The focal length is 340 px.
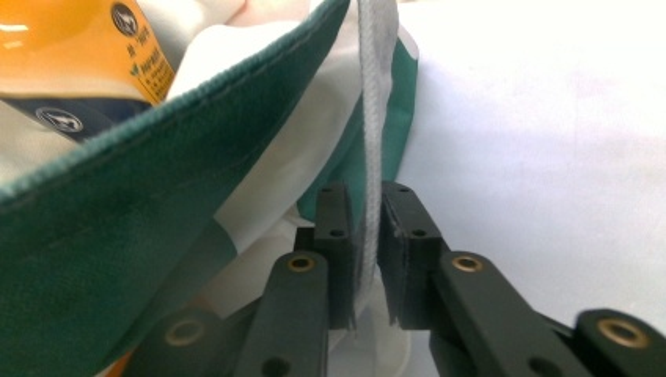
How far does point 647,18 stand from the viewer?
0.202m

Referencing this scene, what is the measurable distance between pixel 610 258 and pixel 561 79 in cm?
10.9

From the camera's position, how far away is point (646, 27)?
19.8 centimetres

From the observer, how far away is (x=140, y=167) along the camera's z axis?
0.052m

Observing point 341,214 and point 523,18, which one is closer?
point 341,214

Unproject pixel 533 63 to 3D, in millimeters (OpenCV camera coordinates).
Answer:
(122, -76, 206)

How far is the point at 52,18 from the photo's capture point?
105 mm

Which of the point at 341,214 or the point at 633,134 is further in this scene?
the point at 633,134

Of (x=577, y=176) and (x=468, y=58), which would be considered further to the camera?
(x=468, y=58)

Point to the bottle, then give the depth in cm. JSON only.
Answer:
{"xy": [71, 54], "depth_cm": 10.9}

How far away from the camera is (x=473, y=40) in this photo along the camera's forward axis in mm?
234

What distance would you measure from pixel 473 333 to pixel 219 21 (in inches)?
7.07

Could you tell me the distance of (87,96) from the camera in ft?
0.384

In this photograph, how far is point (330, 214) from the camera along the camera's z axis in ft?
0.288

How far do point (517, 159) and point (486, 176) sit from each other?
0.061 feet

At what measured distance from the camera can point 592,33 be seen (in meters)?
0.207

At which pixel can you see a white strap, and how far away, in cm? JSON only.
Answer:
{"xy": [371, 118], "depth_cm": 7.9}

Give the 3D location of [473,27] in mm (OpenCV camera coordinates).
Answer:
(101, -115, 243)

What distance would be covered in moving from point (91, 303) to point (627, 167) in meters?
0.203
